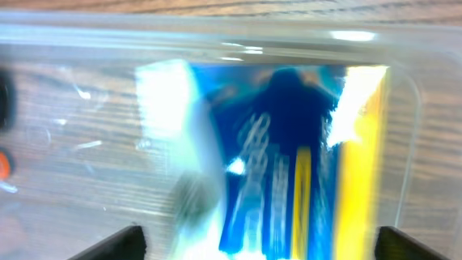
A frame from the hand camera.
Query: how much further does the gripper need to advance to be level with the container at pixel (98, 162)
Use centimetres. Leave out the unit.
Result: 10.4
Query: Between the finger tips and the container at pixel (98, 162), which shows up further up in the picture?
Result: the container at pixel (98, 162)
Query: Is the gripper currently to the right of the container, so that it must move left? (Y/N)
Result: Y
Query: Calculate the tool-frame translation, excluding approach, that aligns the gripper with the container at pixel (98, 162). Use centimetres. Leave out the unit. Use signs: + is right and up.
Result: -12.2, -2.4
